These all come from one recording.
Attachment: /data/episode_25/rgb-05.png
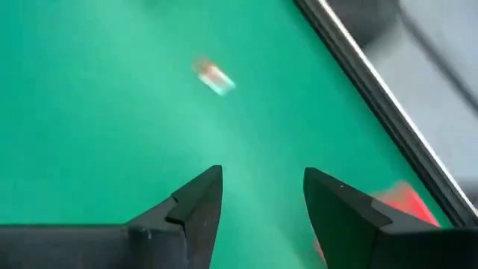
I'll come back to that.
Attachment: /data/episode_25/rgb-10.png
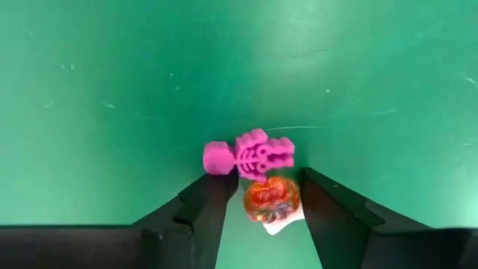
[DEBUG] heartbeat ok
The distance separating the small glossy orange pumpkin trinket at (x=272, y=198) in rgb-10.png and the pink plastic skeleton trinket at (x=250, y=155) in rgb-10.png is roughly 2.2 centimeters.
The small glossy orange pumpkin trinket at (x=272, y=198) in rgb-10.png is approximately 2.2 centimeters in width.
